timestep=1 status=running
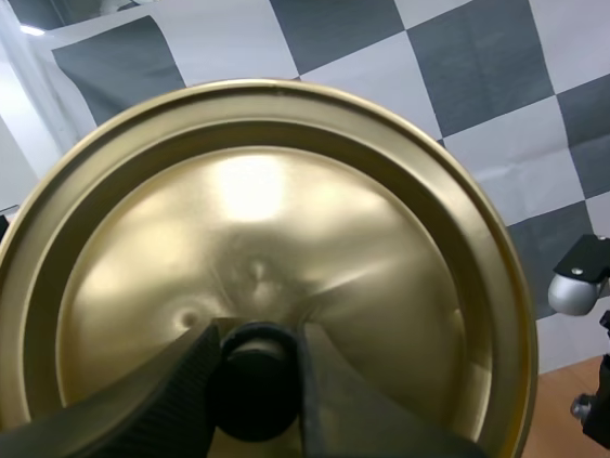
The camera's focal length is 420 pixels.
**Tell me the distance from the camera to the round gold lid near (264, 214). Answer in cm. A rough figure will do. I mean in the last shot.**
15

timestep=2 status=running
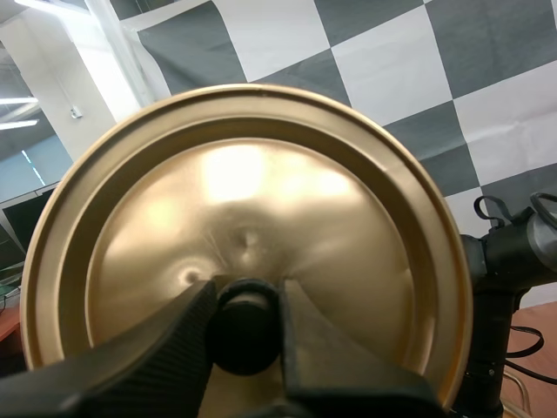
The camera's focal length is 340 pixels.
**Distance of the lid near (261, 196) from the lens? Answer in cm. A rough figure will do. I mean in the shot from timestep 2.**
15

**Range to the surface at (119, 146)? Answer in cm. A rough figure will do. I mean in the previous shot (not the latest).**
14

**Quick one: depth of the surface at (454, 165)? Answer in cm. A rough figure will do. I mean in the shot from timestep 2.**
58

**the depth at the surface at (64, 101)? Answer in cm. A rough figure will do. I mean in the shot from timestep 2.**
362

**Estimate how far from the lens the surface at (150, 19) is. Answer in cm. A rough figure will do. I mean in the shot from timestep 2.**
60

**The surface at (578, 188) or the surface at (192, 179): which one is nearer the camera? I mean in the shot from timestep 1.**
surface at (192, 179)

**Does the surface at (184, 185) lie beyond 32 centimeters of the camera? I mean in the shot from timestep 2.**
No

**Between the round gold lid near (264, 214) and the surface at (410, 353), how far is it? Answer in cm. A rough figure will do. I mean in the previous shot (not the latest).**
7

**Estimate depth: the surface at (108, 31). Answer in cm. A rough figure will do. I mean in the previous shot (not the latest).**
59

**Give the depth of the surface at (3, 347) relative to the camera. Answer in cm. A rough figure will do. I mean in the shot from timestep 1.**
14

